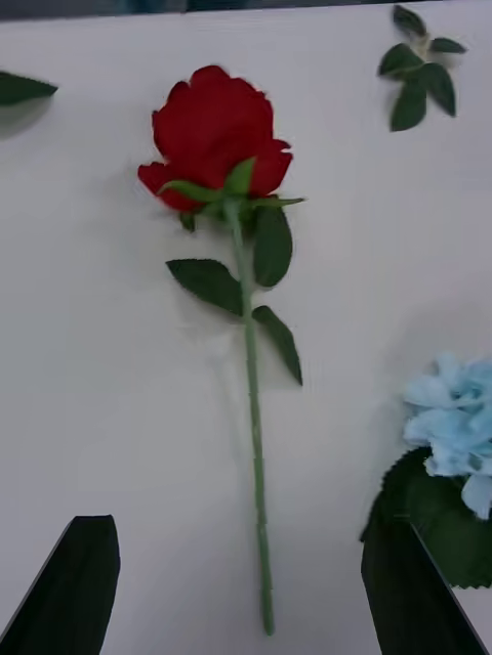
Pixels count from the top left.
> distance the red rose seen at (x=217, y=138) and point (x=380, y=123)
Measure in centimeters. No need to be exact.
Roughly 22 cm.
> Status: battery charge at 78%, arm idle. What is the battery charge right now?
The battery charge is at 78%.
> For this image, determine the depth of point (x=138, y=561). Measure in centimeters. No need to be exact.
Roughly 21 cm.
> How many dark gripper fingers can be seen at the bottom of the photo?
Two gripper fingers
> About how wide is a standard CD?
About 12 centimetres
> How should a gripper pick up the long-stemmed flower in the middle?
Grip it gently by the bare lower part of the stem, keeping clear of the petals and leaves.
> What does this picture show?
A red rose with a green stem lies on a white surface, with a light blue flower partly in view at the right, some green leaves near the top, and a dark gripper at the bottom.
